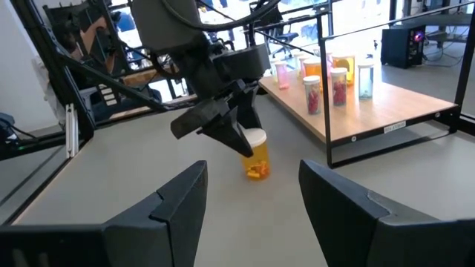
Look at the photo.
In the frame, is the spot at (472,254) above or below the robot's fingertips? Below
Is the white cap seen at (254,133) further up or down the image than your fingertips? Up
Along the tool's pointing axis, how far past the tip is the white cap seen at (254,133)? 22.9 centimeters
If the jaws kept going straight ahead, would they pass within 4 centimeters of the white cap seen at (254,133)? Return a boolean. False
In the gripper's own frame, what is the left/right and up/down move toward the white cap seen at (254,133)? 1.9 centimeters right, 6.7 centimeters down
